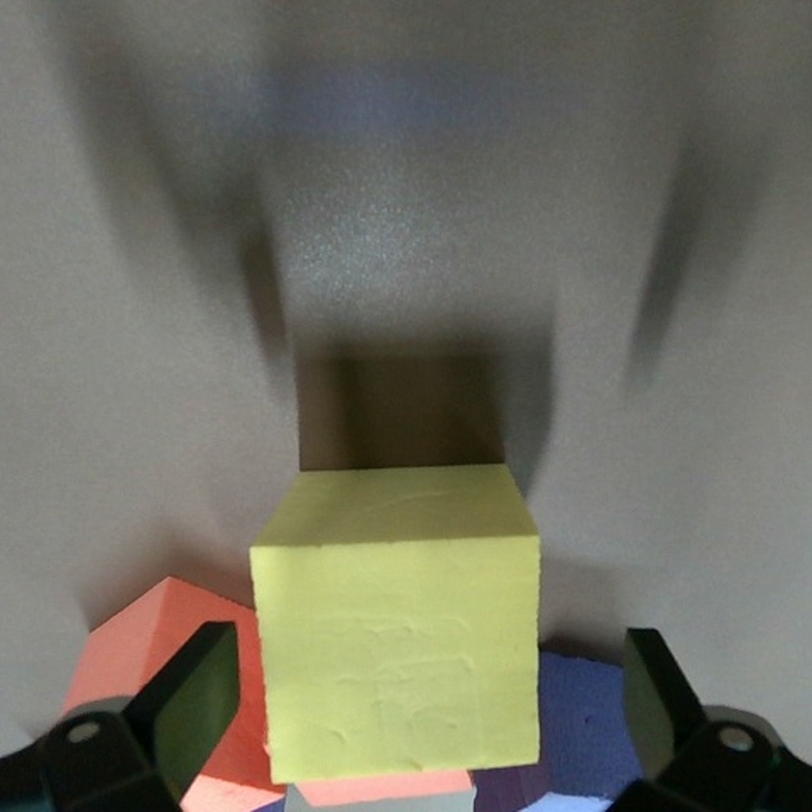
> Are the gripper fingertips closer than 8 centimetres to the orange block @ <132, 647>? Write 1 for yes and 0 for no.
0
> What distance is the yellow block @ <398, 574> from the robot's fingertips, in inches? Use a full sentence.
Right now, the yellow block @ <398, 574> is 1.3 inches from the gripper tips.
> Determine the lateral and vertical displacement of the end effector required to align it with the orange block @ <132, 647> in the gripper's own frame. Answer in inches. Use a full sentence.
The alignment correction needed for the orange block @ <132, 647> in the end effector's frame is 4.2 inches to the left and 0.9 inches down.
